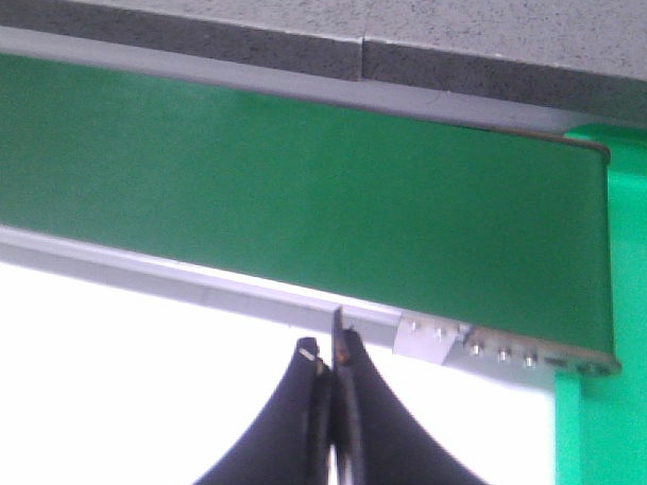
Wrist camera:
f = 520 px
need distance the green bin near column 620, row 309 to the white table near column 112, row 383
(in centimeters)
34.9 cm
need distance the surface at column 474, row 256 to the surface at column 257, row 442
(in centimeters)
26.0 cm
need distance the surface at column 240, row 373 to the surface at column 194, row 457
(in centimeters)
5.7 cm
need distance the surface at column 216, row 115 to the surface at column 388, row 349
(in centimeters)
20.4 cm
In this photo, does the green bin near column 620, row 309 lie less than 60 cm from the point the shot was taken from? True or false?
True
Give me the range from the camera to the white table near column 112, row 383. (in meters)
0.348 m
